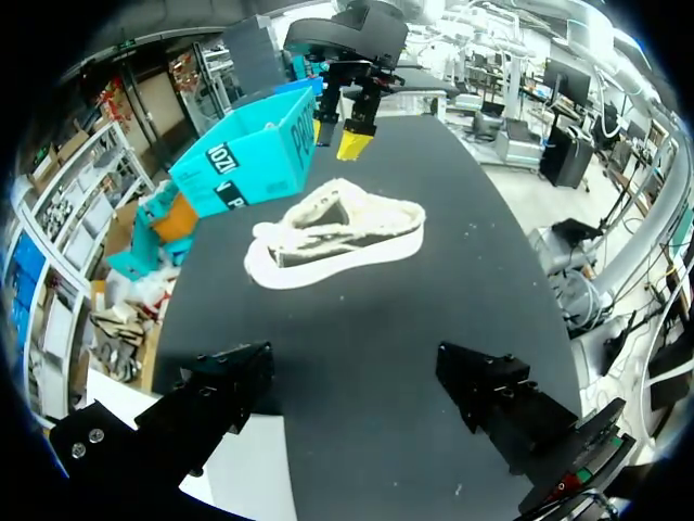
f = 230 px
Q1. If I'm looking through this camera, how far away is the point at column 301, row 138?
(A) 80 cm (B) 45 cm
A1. (B) 45 cm

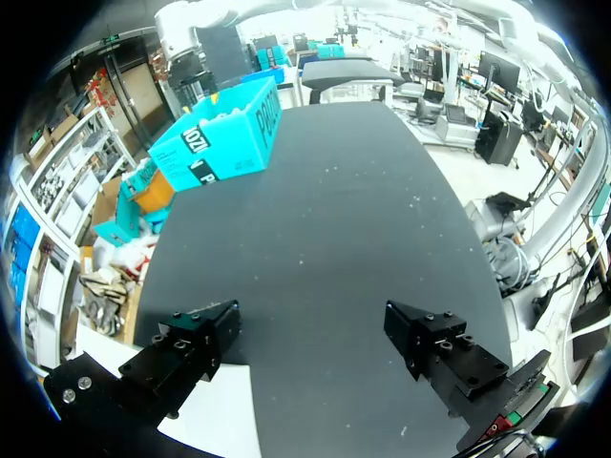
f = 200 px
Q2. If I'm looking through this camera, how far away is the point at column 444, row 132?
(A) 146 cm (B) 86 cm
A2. (A) 146 cm

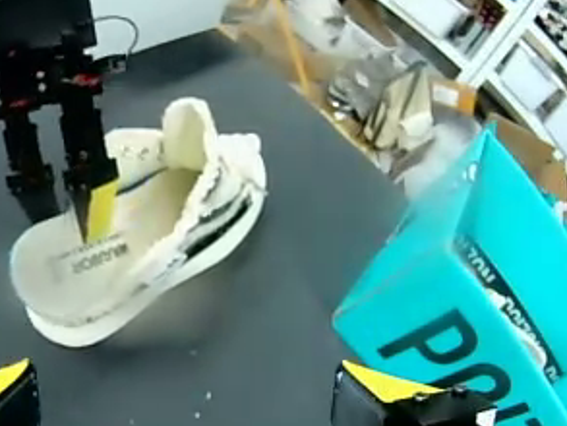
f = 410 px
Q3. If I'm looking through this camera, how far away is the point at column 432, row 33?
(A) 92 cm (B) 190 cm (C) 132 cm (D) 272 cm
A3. (B) 190 cm

